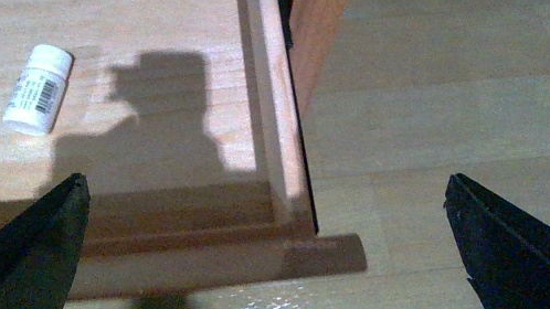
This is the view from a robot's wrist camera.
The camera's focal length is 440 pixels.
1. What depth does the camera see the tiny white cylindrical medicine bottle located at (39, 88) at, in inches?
11.1 in or so.
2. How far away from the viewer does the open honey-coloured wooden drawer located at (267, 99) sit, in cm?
25.0 cm from the camera.
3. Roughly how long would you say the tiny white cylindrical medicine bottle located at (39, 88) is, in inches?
That's around 2.4 in.
